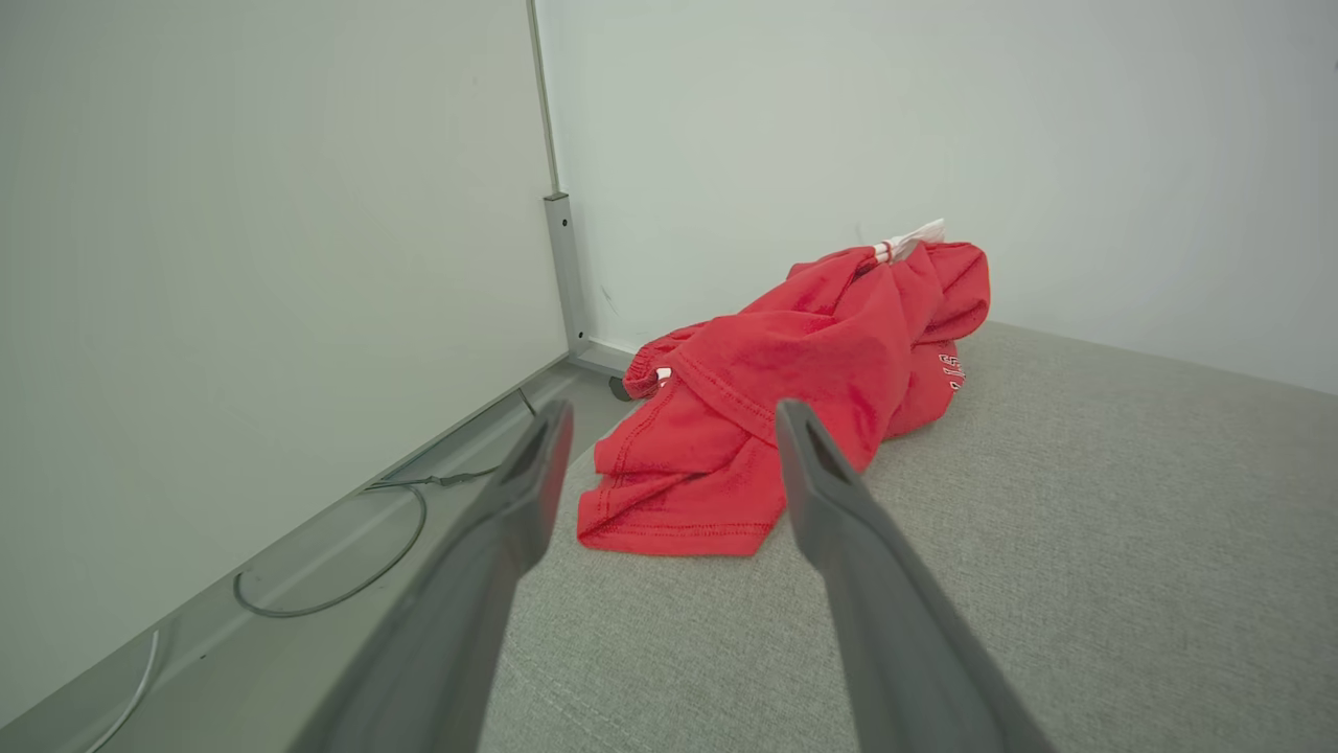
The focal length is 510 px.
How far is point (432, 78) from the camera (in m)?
0.628
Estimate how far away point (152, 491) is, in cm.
49.4
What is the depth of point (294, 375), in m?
0.587
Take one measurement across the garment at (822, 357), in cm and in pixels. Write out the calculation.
Real size ≈ 33.2 cm
Endpoints: (579, 537), (974, 247)
Size in the image = √((974 − 579)² + (537 − 247)²) = 490 px
